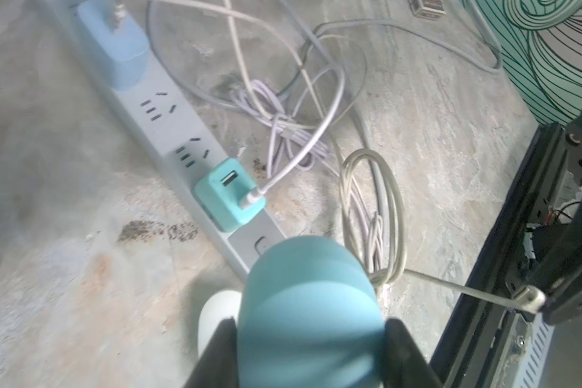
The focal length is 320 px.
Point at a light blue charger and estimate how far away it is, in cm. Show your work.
Location: (310, 334)
Endpoints: (238, 332), (384, 332)
Size in pixels = 384 - 238 = 146 px
Actual size ≈ 3.8 cm
Depth = focal length × actual size / size in pixels = 320 × 3.8 / 146 = 8.3 cm
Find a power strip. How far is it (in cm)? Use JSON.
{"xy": [152, 108], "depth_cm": 24.7}
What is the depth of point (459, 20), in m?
0.58
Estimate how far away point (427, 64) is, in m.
0.49
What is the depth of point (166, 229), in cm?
25.5
